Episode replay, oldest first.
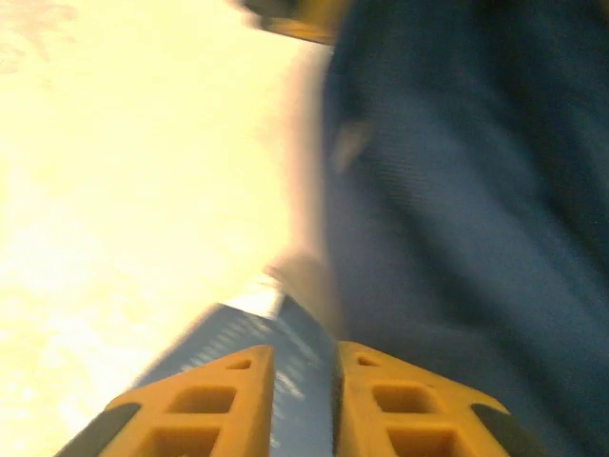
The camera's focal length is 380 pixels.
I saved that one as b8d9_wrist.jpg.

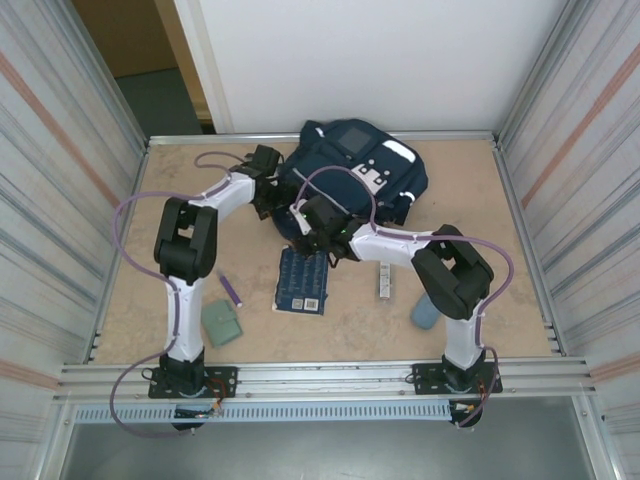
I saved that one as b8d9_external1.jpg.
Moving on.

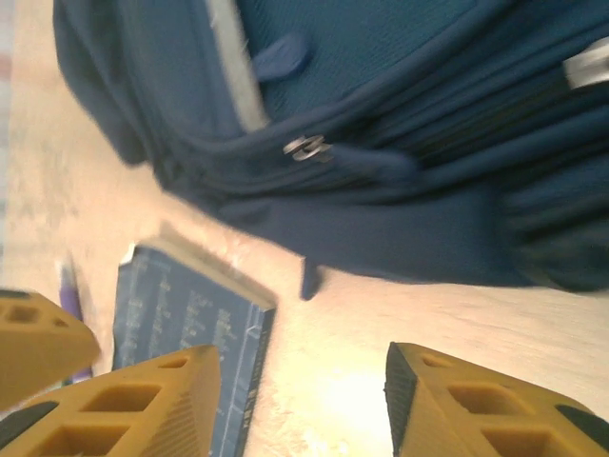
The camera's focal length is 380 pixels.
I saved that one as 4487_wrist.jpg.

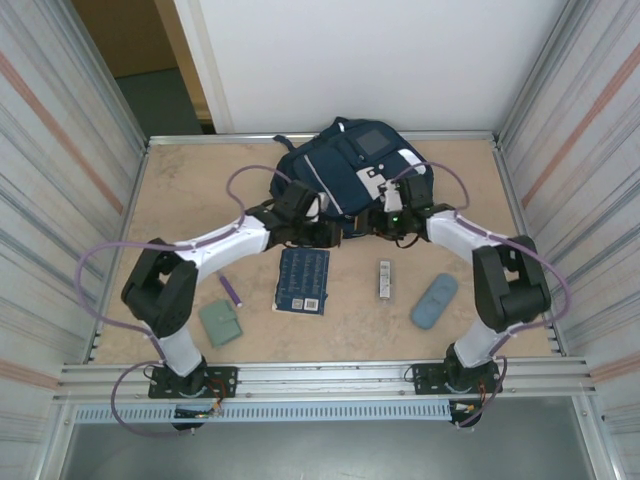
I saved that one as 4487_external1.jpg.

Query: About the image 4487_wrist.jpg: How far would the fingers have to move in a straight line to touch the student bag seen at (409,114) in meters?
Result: 0.074 meters.
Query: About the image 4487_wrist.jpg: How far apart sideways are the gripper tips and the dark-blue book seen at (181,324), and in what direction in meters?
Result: Left by 0.082 meters.
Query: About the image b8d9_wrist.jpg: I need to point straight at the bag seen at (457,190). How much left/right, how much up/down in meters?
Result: Right by 0.062 meters, up by 0.017 meters.
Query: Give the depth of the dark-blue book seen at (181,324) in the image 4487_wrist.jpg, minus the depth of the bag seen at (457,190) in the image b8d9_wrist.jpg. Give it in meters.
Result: 0.094 meters.
